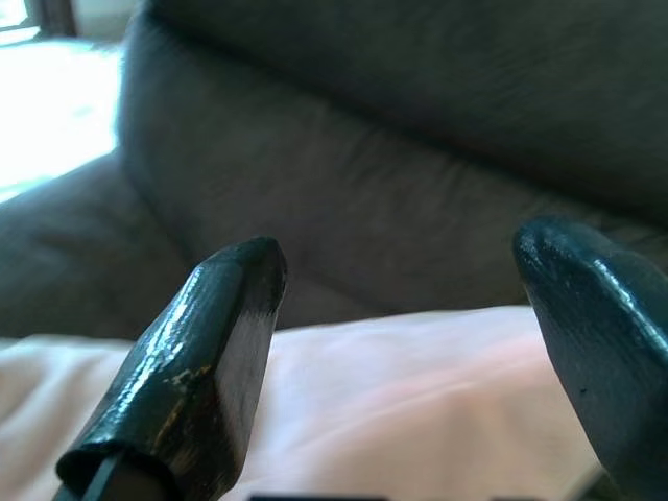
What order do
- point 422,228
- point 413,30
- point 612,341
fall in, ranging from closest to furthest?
1. point 612,341
2. point 413,30
3. point 422,228

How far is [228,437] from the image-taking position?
0.07 m

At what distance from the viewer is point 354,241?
48.4 cm

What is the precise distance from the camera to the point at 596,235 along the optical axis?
7.9cm

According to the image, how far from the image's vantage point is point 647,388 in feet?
0.19

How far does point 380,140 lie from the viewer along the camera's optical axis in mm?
458

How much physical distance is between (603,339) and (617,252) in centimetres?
1.6

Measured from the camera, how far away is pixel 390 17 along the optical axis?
1.307 ft

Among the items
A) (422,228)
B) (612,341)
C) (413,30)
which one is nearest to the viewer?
(612,341)

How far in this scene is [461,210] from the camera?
0.47m

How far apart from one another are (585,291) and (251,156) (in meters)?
0.45

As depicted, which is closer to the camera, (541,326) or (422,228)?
(541,326)

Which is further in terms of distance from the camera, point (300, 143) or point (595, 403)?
point (300, 143)

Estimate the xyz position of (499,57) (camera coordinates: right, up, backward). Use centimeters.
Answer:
(15.4, 17.0, -39.0)

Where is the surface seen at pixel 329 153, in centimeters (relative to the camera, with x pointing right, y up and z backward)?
(-0.5, 9.9, -47.4)

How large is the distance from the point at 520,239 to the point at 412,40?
0.36 m

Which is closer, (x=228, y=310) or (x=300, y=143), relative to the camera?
(x=228, y=310)

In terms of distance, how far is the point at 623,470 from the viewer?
0.07 metres

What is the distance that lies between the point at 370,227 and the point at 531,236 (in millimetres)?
390

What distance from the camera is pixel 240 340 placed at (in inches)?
2.64

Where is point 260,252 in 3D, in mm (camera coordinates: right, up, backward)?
(-14, -2, -84)

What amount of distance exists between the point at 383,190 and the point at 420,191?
0.132ft
